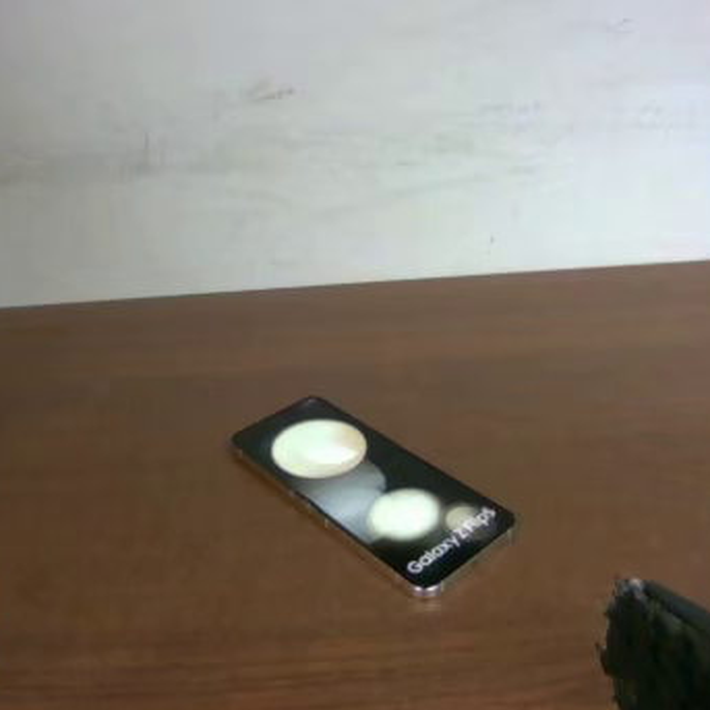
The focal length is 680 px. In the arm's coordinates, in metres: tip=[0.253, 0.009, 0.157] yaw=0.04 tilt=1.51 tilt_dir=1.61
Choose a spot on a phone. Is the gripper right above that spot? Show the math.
Phone: pixel (421, 520)
Spot straight below the gripper: below the image
Gap right in the image: about 0.041 m
Gap up in the image: about 0.196 m
Image right, in the arm's axes = (cos(yaw), sin(yaw)) = (cos(0.04), sin(0.04)) = (0.999, 0.040)
Image up, in the arm's axes = (-sin(yaw), cos(yaw)) = (-0.040, 0.999)
Move = gap right * image right + gap up * image up = 0.041 * (0.999, 0.040) + 0.196 * (-0.040, 0.999) = (0.033, 0.197) m
New position = tip + move = (0.253, 0.009) + (0.033, 0.197) = (0.286, 0.206) m
Length of the move = sqrt(0.033^2 + 0.197^2) = 0.200 m
Lined up (within 0.02 m)? 0.200 >= 0.02, so no
